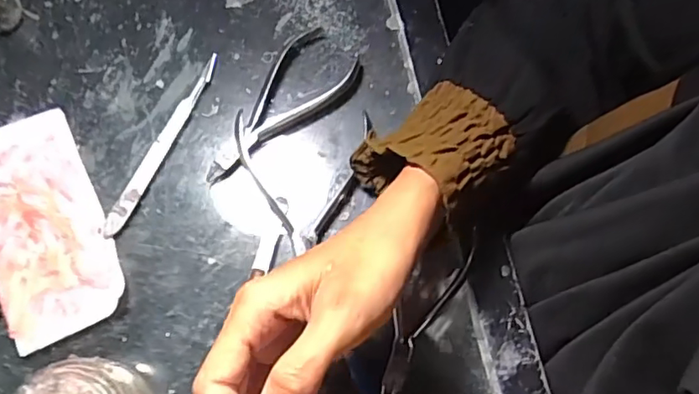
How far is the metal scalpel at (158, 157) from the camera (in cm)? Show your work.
Edges: (216, 61), (104, 237)
Real size across the view ≈ 13.8 cm
Size in pixels = sqrt((216 - 104)^2 + (237 - 61)^2) = 209 px
Focal length ≈ 580 px
Distance from the camera = focal length * real size / size in pixels = 580 * 13.8 / 209 = 38.3 cm
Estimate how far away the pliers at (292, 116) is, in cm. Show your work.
Edges: (206, 175), (360, 64)
Real size across the view ≈ 12.6 cm
Size in pixels = sqrt((360 - 206)^2 + (175 - 64)^2) = 190 px
Distance from the camera = focal length * real size / size in pixels = 580 * 12.6 / 190 = 38.5 cm
